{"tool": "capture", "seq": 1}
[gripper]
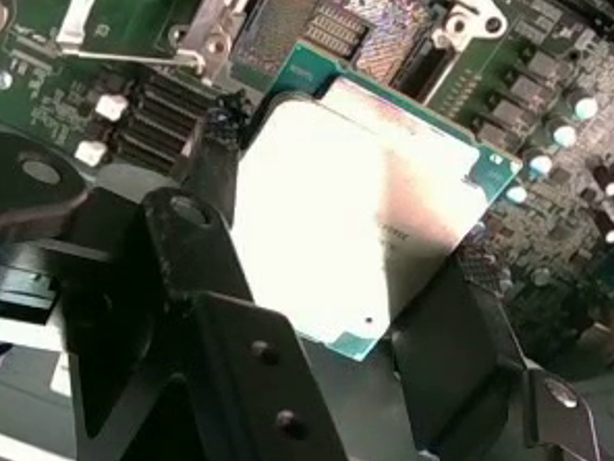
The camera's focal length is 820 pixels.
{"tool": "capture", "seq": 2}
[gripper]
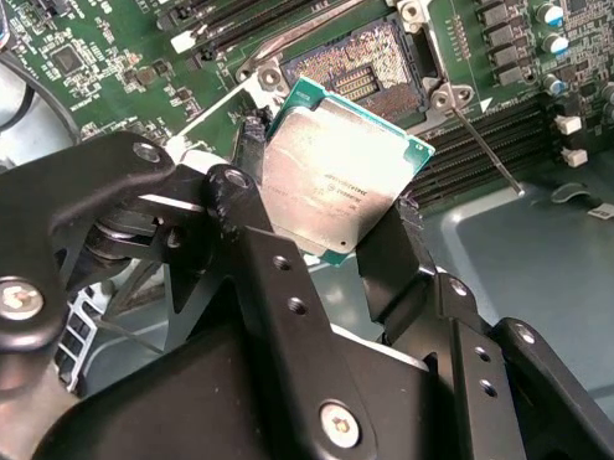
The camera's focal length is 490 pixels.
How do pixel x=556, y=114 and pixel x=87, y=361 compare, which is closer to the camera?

pixel x=556, y=114

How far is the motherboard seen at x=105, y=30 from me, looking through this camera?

approx. 22.2 cm

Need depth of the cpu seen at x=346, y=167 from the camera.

approx. 14.4 cm

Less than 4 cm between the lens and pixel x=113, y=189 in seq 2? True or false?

false

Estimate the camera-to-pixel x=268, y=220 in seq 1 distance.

approx. 15.0 cm

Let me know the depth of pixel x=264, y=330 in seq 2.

approx. 7.5 cm

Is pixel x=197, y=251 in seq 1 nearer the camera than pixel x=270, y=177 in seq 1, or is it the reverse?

pixel x=197, y=251 in seq 1

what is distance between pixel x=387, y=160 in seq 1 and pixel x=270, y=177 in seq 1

approx. 2.1 cm

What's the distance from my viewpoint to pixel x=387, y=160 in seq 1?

approx. 14.8 cm

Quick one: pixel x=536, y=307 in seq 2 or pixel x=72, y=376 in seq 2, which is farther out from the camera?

pixel x=72, y=376 in seq 2

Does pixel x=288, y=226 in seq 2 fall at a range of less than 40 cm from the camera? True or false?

true

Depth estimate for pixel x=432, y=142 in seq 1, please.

approx. 14.8 cm

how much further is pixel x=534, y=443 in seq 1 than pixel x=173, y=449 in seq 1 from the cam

approx. 2.3 cm

